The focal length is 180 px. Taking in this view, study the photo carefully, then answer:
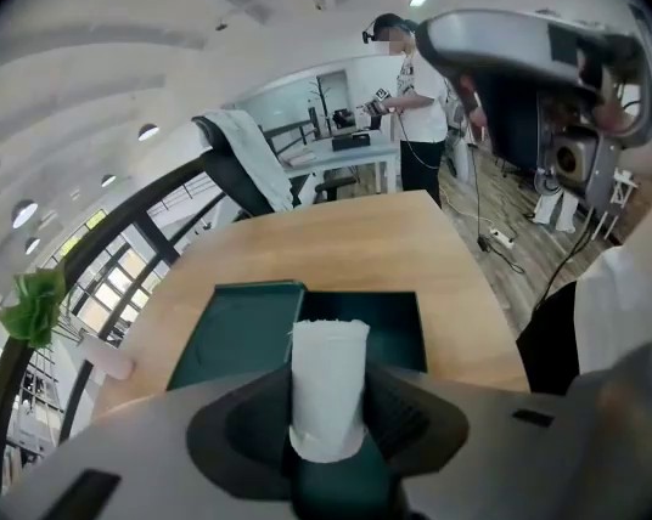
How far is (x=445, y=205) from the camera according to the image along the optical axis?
169.4 cm

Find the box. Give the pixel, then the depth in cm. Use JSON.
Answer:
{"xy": [403, 325], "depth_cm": 20.6}

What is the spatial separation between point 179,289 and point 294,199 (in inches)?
29.83

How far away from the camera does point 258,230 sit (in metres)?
0.508

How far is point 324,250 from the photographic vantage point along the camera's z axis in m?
0.365

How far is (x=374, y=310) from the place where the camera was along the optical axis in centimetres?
20.7

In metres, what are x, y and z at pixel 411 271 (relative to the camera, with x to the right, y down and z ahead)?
(0.136, 0.017, 0.277)

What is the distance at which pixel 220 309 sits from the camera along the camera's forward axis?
8.55 inches

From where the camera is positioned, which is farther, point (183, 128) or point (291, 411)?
point (183, 128)

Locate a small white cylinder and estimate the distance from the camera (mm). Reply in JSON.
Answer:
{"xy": [330, 369], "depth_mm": 77}

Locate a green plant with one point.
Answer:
(37, 301)

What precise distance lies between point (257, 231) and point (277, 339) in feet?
1.299

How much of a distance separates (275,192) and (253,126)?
328mm

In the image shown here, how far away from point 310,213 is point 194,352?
42.4cm

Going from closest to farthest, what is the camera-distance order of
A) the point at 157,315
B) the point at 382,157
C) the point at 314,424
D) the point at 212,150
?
1. the point at 314,424
2. the point at 157,315
3. the point at 212,150
4. the point at 382,157

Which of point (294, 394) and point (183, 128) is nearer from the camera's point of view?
point (294, 394)

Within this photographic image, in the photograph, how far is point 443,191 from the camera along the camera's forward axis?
1.912 metres

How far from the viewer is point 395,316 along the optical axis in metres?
0.203

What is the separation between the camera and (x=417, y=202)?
42.4 cm

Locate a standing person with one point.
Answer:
(421, 84)

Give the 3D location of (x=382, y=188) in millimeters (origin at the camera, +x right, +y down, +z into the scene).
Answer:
(717, -912, 2227)
